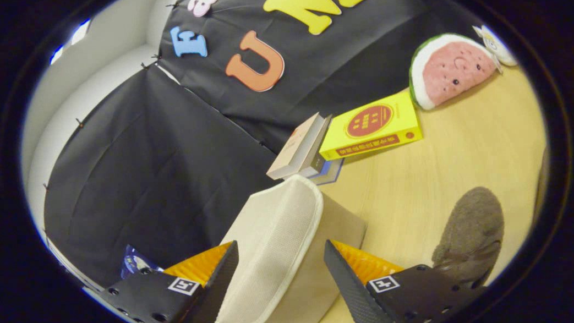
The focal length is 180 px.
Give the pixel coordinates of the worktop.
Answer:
(457,166)

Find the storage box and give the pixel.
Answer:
(287, 242)

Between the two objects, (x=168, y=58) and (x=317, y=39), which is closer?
(x=317, y=39)

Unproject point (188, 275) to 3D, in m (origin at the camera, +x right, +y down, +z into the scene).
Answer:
(-0.059, 0.078, 0.071)

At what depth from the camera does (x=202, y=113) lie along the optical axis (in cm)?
103.4

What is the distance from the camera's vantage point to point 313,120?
24.41 inches

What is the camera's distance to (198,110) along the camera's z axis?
1030mm

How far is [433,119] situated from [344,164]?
11.40 inches

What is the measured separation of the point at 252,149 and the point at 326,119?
58.9 centimetres

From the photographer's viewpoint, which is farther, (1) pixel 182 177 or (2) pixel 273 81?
(1) pixel 182 177

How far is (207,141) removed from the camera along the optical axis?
1011 millimetres

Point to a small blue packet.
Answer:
(136, 262)

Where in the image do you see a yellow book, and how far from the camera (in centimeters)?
(372, 125), 39.7 centimeters

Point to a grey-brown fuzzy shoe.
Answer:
[471,234]

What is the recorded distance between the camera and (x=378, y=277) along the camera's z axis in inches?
2.74

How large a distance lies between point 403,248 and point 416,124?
0.897 ft

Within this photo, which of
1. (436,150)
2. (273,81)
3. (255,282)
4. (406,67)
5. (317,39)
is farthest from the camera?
(273,81)

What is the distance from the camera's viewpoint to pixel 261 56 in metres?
0.701

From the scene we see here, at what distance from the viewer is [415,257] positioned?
0.496 ft

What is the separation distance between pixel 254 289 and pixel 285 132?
94.5 centimetres

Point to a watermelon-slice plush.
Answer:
[452, 69]

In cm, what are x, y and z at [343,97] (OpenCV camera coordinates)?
(24.5, -32.1, 70.3)

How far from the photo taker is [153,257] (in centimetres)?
66.6
